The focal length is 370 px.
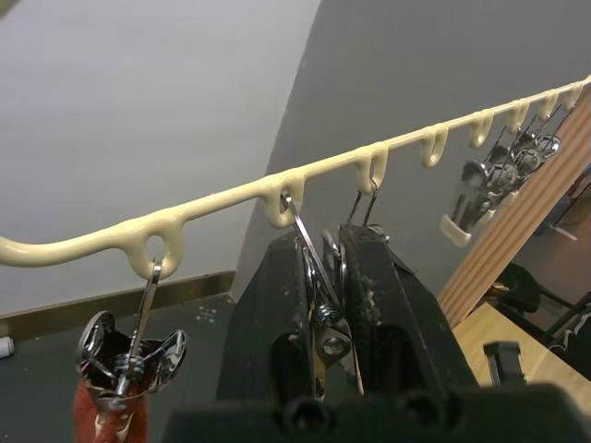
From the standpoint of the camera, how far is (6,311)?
83.5 centimetres

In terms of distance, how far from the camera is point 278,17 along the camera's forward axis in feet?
2.68

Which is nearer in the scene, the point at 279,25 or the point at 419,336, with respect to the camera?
the point at 419,336

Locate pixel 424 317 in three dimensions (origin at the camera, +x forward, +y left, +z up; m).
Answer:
(0.066, -0.023, -0.018)

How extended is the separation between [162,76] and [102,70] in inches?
4.44

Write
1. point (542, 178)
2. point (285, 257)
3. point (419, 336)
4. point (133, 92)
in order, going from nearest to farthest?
1. point (419, 336)
2. point (285, 257)
3. point (542, 178)
4. point (133, 92)

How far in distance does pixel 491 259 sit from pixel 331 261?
0.43 meters

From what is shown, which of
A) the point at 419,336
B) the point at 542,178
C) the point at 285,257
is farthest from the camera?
the point at 542,178

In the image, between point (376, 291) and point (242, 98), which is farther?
point (242, 98)

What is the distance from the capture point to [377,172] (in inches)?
5.51

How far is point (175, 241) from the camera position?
9.5cm

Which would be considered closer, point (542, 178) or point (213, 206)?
point (213, 206)

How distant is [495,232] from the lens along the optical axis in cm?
44.7

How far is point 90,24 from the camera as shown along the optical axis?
62.5 centimetres

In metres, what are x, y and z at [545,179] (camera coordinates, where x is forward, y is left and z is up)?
(0.406, -0.275, 0.042)

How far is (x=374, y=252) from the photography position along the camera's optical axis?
0.08 meters

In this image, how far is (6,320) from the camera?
0.83 metres

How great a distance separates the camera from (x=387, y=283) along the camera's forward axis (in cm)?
7.3

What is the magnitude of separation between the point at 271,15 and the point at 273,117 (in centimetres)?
25.0

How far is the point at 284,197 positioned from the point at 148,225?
39 mm

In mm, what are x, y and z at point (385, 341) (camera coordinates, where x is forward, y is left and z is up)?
(64, -15, -22)

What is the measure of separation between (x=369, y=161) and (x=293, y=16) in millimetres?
834
